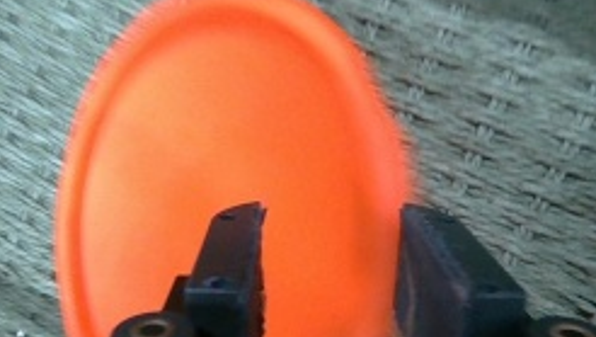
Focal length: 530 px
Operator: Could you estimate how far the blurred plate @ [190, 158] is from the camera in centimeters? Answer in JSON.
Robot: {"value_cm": 17.7}
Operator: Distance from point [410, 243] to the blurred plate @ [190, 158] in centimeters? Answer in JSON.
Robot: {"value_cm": 9.7}
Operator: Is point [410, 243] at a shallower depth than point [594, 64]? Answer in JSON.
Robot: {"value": true}
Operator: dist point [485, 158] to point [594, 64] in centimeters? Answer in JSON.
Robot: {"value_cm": 4.7}
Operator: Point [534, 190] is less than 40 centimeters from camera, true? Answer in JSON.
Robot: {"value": true}
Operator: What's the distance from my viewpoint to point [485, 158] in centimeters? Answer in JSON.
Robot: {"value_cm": 18.6}
